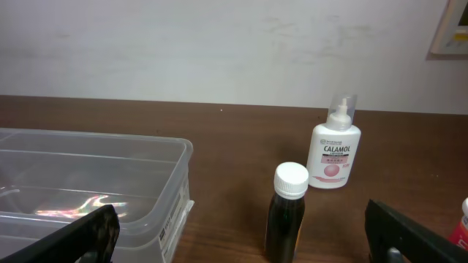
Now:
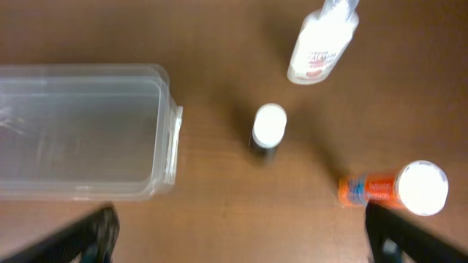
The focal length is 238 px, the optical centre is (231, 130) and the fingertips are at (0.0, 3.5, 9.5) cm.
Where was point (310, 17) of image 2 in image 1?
[318, 126]
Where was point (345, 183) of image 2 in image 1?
out of view
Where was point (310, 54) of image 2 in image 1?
[325, 144]
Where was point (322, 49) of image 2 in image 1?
[336, 139]
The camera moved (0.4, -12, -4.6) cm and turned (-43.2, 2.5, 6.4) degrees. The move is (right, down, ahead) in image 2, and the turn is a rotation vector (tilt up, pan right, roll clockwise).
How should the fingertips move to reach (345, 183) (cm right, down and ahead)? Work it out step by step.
Match in image 1: out of view, so can't triangulate
Depth by eye ≈ 30.7 cm
Right of the camera = (x - centre x) · depth / focal length = (345 - 231) · 30.7 / 238 = 14.7 cm
Down from the camera = (y - centre y) · depth / focal length = (183 - 130) · 30.7 / 238 = 6.8 cm
From the fingertips = (right, down, depth) - fingertips = (14.7, 6.8, 30.7) - (0.0, 3.5, 9.5) = (14.7, 3.3, 21.2) cm
Would the fingertips close on that exact spot? no
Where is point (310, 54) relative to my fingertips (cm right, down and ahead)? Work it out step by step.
Match in image 1: (325, 144)
Lens distortion: small
With the camera's turn undone = (325, 144) rotated by (43.2, -2.5, -6.4) degrees = (329, -82)
Parallax in y = -82 - 54 = -136 px
Pixels from centre = -82 - 130 = -212 px
Depth = (focal length · move down - pixels from centre · move ahead) / parallax = (238 · (-12) - (-212) · (-4.6)) / (-136) = (-2856 - 975.2) / (-136) = -3831.2 / (-136) = 28.2 cm
Right of the camera = (x - centre x) · depth / focal length = (310 - 231) · 28.2 / 238 = 9.4 cm
Down from the camera = (y - centre y) · depth / focal length = (54 - 130) · 28.2 / 238 = -9.0 cm
From the fingertips = (right, down, depth) - fingertips = (9.4, -9.0, 28.2) - (0.0, 3.5, 9.5) = (9.4, -12.5, 18.7) cm
Would the fingertips close on that exact spot? no
